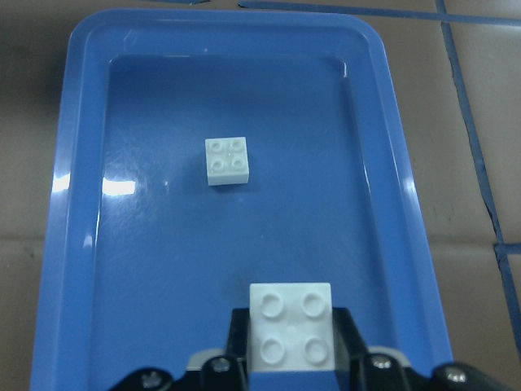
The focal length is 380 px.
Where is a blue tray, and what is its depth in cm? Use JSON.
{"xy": [155, 252], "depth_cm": 28.1}
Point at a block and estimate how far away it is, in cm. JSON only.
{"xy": [290, 314], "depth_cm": 14.7}
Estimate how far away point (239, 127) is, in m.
0.324
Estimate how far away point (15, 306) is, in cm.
25.8
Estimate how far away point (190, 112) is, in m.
0.324
